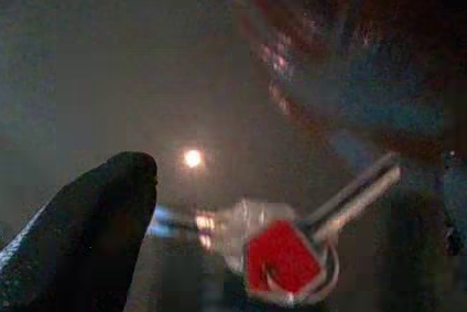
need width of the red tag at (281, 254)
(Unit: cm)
1.9 centimetres
